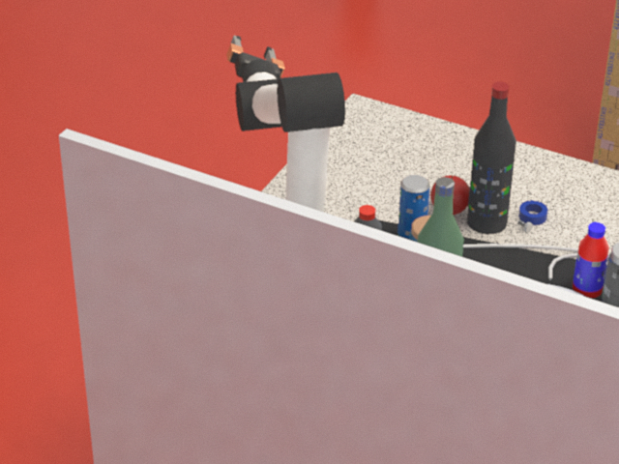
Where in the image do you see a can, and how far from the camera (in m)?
(412, 202), 2.799 m

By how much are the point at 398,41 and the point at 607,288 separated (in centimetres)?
218.8

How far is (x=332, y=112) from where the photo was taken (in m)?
2.407

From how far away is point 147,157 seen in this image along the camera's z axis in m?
2.263

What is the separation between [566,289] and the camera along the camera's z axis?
2.755 meters

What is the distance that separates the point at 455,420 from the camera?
88.17 inches

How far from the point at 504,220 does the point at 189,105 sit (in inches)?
69.44

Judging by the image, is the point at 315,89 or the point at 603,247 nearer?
the point at 315,89

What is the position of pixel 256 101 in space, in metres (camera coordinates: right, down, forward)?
(-0.089, -0.220, 2.646)

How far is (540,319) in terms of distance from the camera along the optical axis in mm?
2057

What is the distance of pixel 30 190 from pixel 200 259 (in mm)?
1939

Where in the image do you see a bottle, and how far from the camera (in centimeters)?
(591, 262), 271.2 centimeters

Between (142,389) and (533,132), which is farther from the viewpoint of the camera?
(533,132)

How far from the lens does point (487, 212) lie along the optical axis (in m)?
2.872

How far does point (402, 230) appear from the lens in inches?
112.11

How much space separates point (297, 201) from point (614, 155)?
5.228 feet

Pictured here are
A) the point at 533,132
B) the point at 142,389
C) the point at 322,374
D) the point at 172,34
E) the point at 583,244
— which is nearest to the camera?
the point at 322,374

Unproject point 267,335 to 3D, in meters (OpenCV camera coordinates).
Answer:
(-0.063, 0.155, 2.330)

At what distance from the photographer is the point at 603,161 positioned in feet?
13.008
